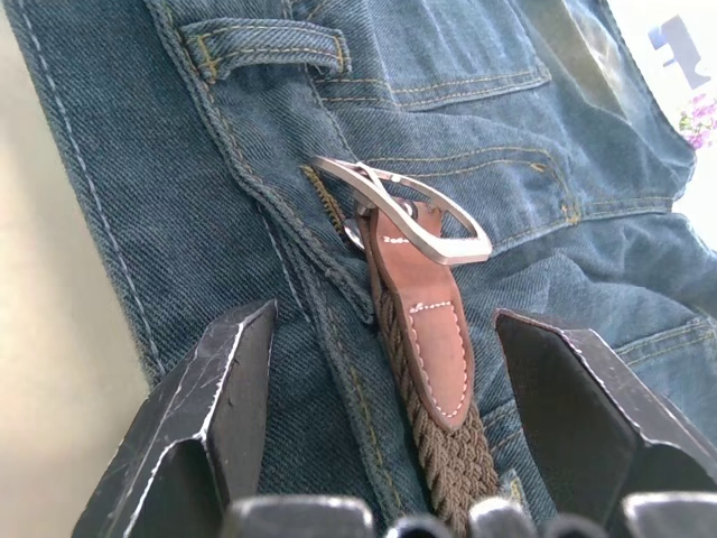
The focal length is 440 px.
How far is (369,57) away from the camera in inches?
5.93

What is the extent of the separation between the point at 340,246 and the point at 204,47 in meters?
0.061

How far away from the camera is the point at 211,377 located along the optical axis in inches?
2.56

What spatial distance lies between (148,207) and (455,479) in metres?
0.094

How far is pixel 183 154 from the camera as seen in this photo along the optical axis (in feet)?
0.351

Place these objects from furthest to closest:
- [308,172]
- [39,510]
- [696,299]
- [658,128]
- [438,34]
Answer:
[658,128], [696,299], [438,34], [308,172], [39,510]

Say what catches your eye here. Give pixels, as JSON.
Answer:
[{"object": "silver buckle", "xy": [408, 213]}]

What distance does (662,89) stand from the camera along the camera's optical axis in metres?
0.392

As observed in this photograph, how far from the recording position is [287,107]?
0.125 meters

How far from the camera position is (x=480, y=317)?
0.455ft

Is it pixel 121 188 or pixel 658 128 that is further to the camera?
pixel 658 128

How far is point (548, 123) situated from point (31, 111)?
228 millimetres

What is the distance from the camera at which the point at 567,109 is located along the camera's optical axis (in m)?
0.258

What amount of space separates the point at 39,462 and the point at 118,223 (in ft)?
0.155

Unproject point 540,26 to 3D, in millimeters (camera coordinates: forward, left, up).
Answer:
(275, -115, 154)

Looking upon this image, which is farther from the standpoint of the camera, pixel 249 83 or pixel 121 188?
pixel 249 83

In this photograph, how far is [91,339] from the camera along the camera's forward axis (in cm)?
8.8

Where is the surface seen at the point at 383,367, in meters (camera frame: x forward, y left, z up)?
(0.105, -0.006, -0.023)
